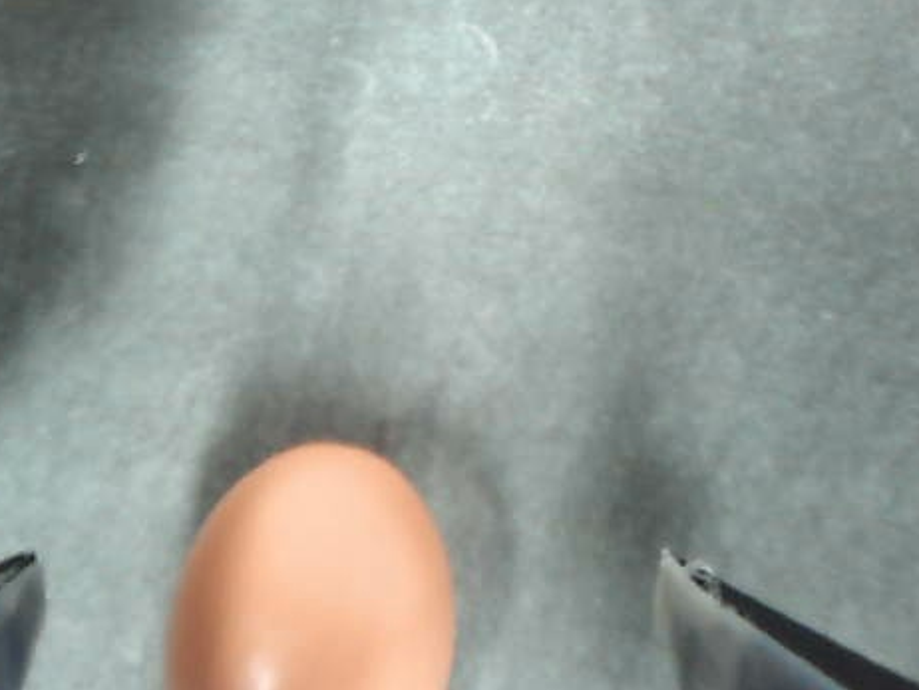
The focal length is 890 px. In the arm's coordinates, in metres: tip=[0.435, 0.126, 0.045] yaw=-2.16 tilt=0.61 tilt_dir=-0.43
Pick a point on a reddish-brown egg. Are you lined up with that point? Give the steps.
Reddish-brown egg: at (313, 647)
Where the gripper would land if it went straight down: (369, 578)
Error right in the picture ~ -0.006 m
Error up in the picture ~ -0.010 m
Picture right, in the arm's axes = (cos(yaw), sin(yaw)) = (cos(-2.16), sin(-2.16)) = (-0.556, -0.831)
Picture up, in the arm's axes = (-sin(yaw), cos(yaw)) = (0.831, -0.556)
Move = error right * picture right + error up * picture up = -0.006 * (-0.556, -0.831) + (-0.010) * (0.831, -0.556) = (-0.005, 0.011) m
Goal = tip + move = (0.435, 0.126) + (-0.005, 0.011) = (0.430, 0.137) m
Distance to move = sqrt((-0.005)**2 + 0.011**2) = 0.012 m
Lined up (within 0.02 m)? 0.012 < 0.02, so yes
